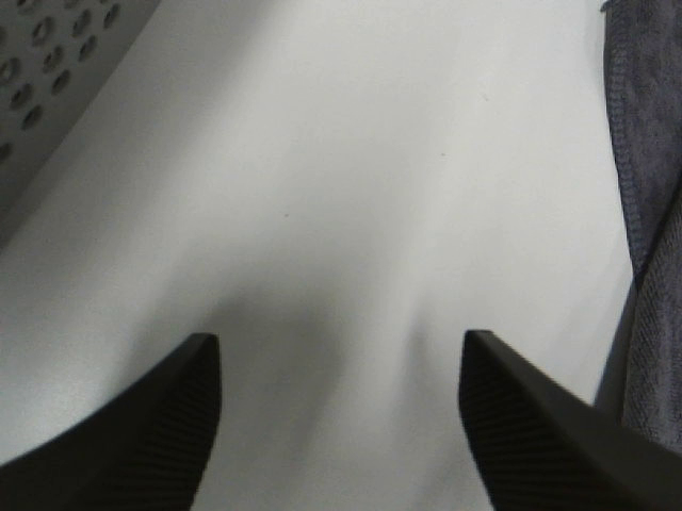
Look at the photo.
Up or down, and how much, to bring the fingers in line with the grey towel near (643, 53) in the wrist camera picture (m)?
Up 0.064 metres
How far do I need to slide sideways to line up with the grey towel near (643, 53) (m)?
Right 0.128 metres
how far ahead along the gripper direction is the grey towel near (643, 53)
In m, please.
About 0.130 metres
